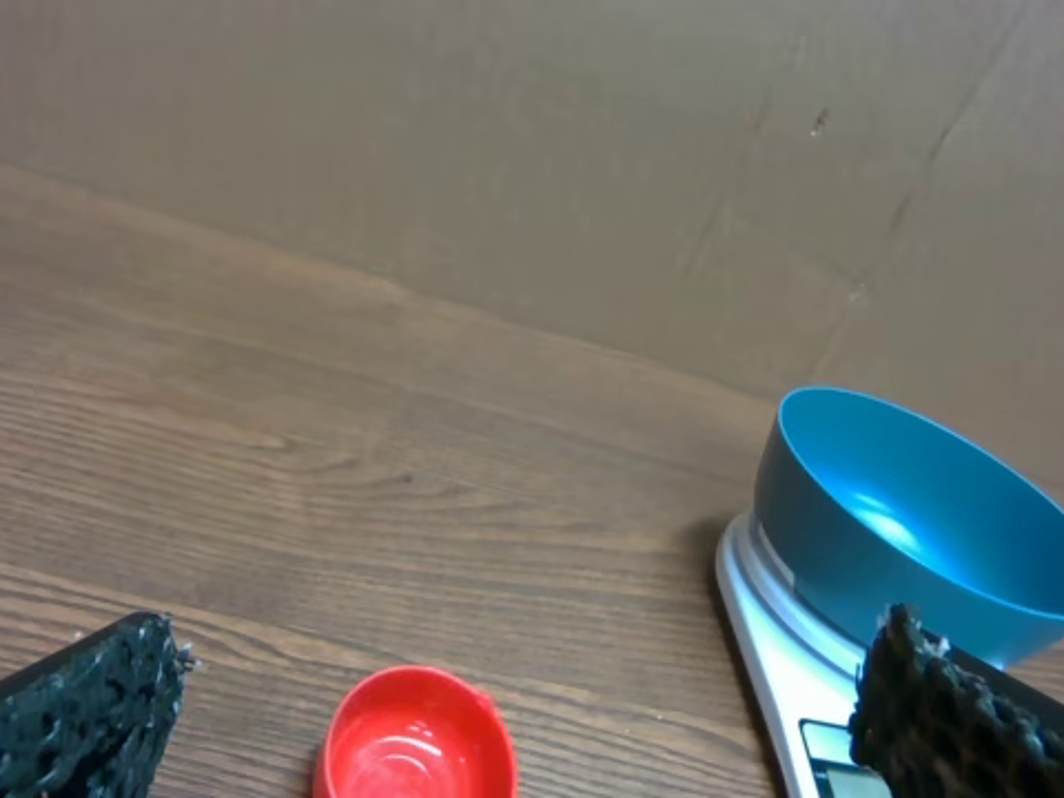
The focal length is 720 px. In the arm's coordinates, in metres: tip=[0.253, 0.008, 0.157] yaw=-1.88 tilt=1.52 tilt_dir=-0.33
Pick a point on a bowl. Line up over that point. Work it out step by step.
Bowl: pixel (901, 517)
Where the gripper would land: below the picture
Gap right in the picture ≈ 0.270 m
Gap up in the picture ≈ 0.273 m
Picture right, in the arm's axes = (cos(yaw), sin(yaw)) = (cos(-1.88), sin(-1.88)) = (-0.304, -0.953)
Picture up, in the arm's axes = (-sin(yaw), cos(yaw)) = (0.953, -0.304)
Move = gap right · picture right + gap up · picture up = 0.270 · (-0.304, -0.953) + 0.273 · (0.953, -0.304) = (0.178, -0.340) m
Goal = tip + move = (0.253, 0.008) + (0.178, -0.340) = (0.431, -0.332) m
Distance to move = √(0.178² + (-0.340)²) = 0.384 m
Already lined up (within 0.02 m)? 0.384 ≥ 0.02, so no
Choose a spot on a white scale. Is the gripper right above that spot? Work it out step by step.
White scale: pixel (803, 657)
Where the gripper would land: below the picture
Gap right in the picture ≈ 0.183 m
Gap up in the picture ≈ 0.169 m
Picture right, in the arm's axes = (cos(yaw), sin(yaw)) = (cos(-1.88), sin(-1.88)) = (-0.304, -0.953)
Picture up, in the arm's axes = (-sin(yaw), cos(yaw)) = (0.953, -0.304)
Move = gap right · picture right + gap up · picture up = 0.183 · (-0.304, -0.953) + 0.169 · (0.953, -0.304) = (0.105, -0.226) m
Goal = tip + move = (0.253, 0.008) + (0.105, -0.226) = (0.358, -0.218) m
Distance to move = √(0.105² + (-0.226)²) = 0.249 m
Lined up (within 0.02 m)? 0.249 ≥ 0.02, so no
